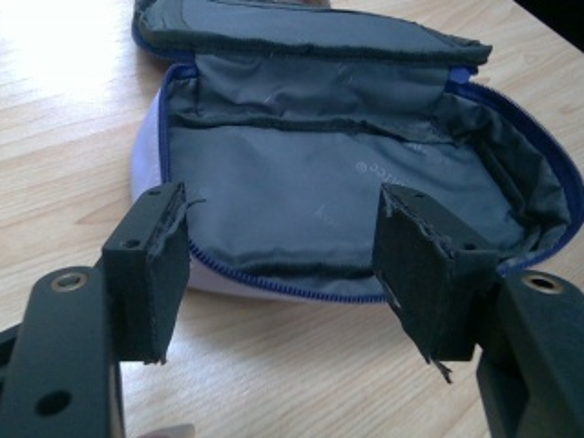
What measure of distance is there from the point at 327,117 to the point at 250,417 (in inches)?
6.52

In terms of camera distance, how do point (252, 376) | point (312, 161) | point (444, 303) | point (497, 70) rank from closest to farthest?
point (444, 303)
point (252, 376)
point (312, 161)
point (497, 70)

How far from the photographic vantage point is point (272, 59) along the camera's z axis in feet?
0.720

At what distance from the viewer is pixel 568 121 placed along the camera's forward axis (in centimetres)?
33.4

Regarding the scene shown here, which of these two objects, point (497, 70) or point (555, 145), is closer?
point (555, 145)

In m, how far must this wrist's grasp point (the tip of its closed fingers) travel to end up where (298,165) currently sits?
0.111

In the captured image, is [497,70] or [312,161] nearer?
[312,161]

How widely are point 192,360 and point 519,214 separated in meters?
0.196

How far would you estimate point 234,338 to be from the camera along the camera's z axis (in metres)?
0.163

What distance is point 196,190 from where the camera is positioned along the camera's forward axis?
0.182 meters

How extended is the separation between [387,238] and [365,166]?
0.426ft

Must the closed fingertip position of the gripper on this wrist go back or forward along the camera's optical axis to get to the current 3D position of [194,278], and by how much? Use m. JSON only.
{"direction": "forward", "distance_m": 0.043}

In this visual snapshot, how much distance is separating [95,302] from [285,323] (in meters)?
0.117

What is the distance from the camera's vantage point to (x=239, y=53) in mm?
213

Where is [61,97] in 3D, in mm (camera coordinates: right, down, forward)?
(-124, -65, 202)

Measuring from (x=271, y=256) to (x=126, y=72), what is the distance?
5.71 inches

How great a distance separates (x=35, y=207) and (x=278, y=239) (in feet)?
0.360

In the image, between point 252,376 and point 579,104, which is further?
point 579,104

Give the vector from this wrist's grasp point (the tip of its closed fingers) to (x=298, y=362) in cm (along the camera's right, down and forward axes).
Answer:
(0.7, 6.4, 5.8)

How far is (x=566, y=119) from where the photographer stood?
0.334 metres

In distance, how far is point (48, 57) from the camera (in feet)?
0.704

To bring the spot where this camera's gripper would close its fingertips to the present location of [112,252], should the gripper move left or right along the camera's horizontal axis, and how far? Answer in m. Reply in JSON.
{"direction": "left", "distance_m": 0.030}

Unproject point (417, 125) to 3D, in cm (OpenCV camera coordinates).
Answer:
(7.9, -6.0, 26.1)

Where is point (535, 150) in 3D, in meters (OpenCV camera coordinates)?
(0.136, -0.038, 0.233)

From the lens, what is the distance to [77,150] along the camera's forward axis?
188 mm

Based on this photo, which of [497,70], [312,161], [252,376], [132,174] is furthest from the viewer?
[497,70]

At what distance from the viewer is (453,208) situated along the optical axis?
23.0 cm
